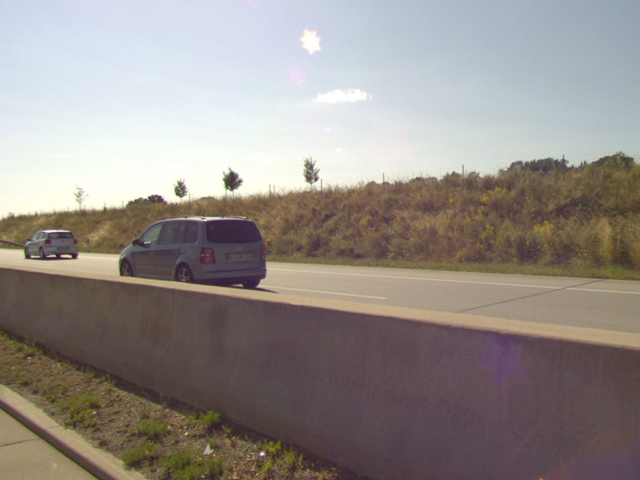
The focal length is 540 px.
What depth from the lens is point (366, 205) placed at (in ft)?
94.8

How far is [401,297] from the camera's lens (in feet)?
33.9

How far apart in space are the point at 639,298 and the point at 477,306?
10.2ft

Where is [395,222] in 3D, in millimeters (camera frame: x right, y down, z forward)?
(3753, -847, 26437)

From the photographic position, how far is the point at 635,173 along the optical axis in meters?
20.7

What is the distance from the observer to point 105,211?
2270 inches

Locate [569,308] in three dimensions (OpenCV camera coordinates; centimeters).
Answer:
(398, 107, 824)

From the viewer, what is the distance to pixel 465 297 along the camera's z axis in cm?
1000

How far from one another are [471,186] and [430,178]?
287 centimetres

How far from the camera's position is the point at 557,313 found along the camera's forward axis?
7.81 metres

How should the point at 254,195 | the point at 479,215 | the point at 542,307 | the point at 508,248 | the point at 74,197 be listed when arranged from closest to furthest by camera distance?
the point at 542,307 < the point at 508,248 < the point at 479,215 < the point at 254,195 < the point at 74,197

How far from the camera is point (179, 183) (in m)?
57.7

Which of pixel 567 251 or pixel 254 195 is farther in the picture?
pixel 254 195

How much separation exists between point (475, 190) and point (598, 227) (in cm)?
723

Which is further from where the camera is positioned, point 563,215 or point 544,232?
point 563,215

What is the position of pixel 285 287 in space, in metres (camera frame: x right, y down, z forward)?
(-0.54, 0.76, 9.02)

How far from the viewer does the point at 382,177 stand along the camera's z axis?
1152 inches

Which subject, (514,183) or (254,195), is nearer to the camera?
(514,183)

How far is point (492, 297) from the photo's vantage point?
1000cm

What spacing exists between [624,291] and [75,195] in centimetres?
8141

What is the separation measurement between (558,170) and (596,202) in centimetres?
328

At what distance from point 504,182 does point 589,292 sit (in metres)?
14.4

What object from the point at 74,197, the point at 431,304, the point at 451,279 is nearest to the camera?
the point at 431,304
